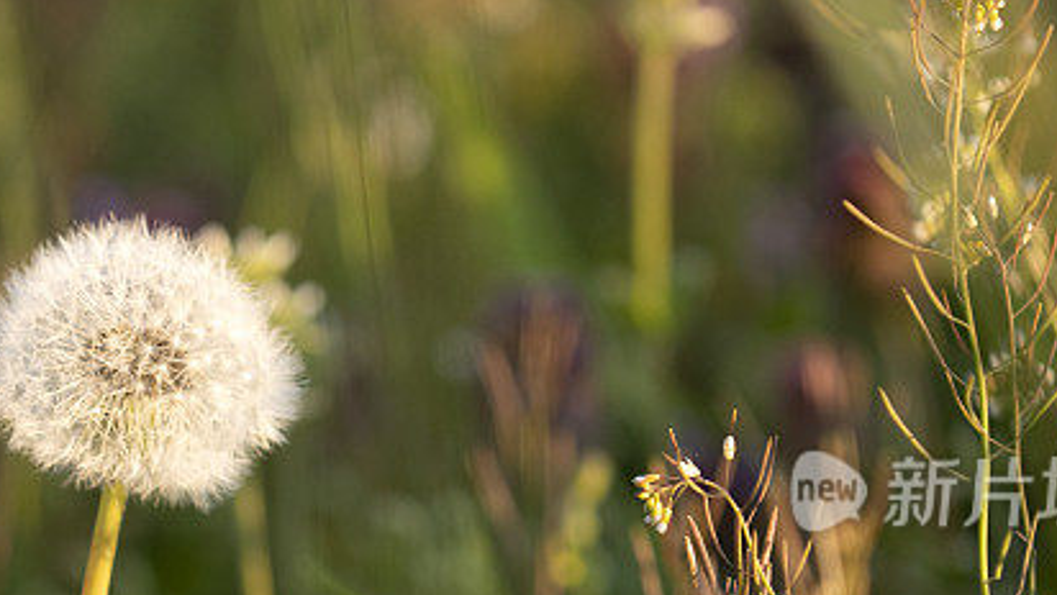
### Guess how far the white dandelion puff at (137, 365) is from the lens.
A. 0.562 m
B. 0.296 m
B. 0.296 m

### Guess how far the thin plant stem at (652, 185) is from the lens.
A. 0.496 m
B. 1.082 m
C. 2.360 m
A. 0.496 m

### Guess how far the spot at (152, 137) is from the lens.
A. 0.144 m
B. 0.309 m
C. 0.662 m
C. 0.662 m

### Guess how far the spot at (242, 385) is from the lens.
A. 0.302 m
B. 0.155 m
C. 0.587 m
A. 0.302 m

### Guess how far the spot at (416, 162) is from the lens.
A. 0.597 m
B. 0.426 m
A. 0.597 m

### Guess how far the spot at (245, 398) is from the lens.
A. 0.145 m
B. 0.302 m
B. 0.302 m

